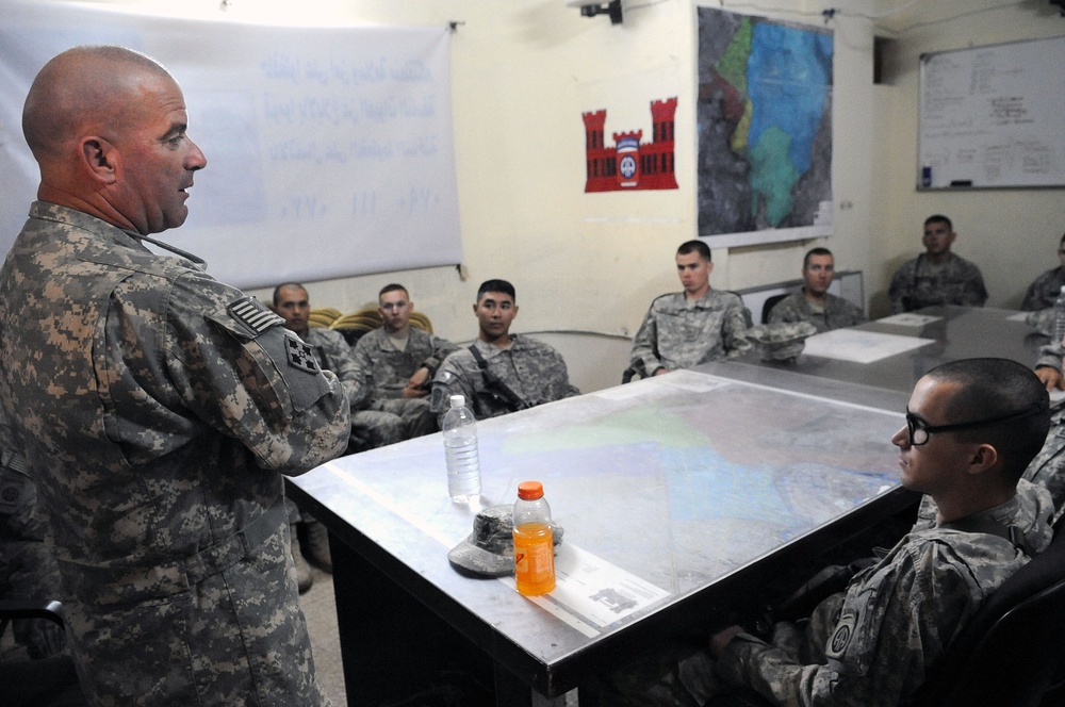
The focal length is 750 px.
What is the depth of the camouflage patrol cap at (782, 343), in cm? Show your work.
Opposite edges: (748, 335), (816, 332)
True span ≈ 23.8 cm
Span in pixels = √((816 − 748)² + (335 − 332)²) = 68 px
Depth = focal length × true span ÷ span in pixels = 750 × 23.8 ÷ 68 = 262.5 cm
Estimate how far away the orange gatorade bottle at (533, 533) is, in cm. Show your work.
Opposite edges: (530, 481), (536, 596)
True span ≈ 17.5 cm
Span in pixels = √((536 − 530)² + (596 − 481)²) = 115 px
Depth = focal length × true span ÷ span in pixels = 750 × 17.5 ÷ 115 = 114.1 cm
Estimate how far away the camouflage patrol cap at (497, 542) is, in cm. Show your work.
Opposite edges: (449, 552), (555, 551)
True span ≈ 17.8 cm
Span in pixels = √((555 − 449)² + (552 − 551)²) = 106 px
Depth = focal length × true span ÷ span in pixels = 750 × 17.8 ÷ 106 = 125.9 cm
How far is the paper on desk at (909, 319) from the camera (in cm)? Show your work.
Opposite edges: (878, 320), (940, 319)
True span ≈ 28.2 cm
Span in pixels = √((940 − 878)² + (320 − 319)²) = 62 px
Depth = focal length × true span ÷ span in pixels = 750 × 28.2 ÷ 62 = 341.1 cm
